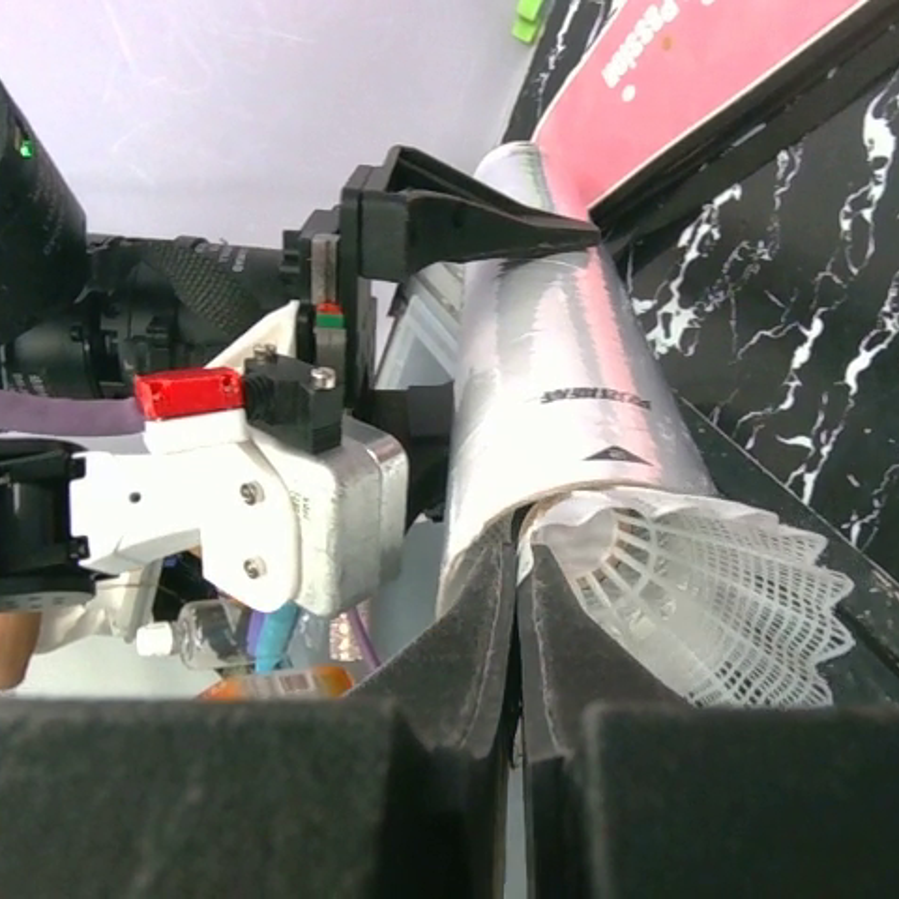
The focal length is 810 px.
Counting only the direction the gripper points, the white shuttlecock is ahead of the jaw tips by thirteen millimetres.
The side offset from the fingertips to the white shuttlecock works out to thirty-nine millimetres to the right.
